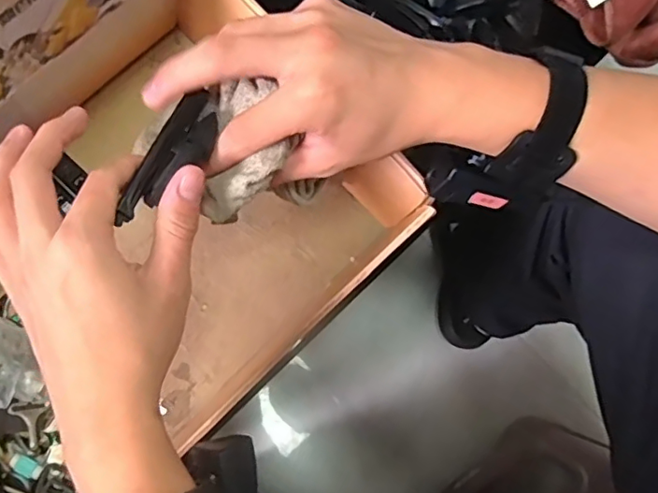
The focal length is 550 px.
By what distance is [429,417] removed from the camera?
2.875ft

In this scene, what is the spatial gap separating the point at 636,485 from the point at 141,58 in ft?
1.722

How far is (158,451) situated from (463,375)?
2.347 feet

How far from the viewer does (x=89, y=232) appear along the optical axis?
0.239m

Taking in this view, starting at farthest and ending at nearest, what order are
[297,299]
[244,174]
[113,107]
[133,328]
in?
[113,107]
[297,299]
[244,174]
[133,328]

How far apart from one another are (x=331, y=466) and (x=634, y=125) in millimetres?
676

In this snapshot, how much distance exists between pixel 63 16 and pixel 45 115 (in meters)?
0.146

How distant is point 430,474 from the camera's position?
0.855m

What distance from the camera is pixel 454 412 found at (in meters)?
0.882

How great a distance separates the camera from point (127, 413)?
0.785 ft

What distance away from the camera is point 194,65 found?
261 millimetres

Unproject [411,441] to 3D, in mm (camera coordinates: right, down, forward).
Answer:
(125, 305, 865)

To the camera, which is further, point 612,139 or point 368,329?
point 368,329

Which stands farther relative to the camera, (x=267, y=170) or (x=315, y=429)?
(x=315, y=429)

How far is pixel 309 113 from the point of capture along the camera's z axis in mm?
266

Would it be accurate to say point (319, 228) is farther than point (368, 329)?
No

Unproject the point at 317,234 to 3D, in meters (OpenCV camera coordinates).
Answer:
(-0.012, -0.009, 0.460)

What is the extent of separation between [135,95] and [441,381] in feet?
2.076

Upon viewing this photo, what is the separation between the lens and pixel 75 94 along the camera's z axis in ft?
1.535

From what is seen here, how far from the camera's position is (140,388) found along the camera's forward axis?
0.804ft

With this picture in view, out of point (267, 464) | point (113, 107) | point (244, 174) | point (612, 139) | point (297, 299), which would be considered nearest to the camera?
point (244, 174)

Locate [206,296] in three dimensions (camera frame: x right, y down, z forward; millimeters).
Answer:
(-101, 41, 438)

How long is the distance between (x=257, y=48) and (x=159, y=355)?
0.498 feet
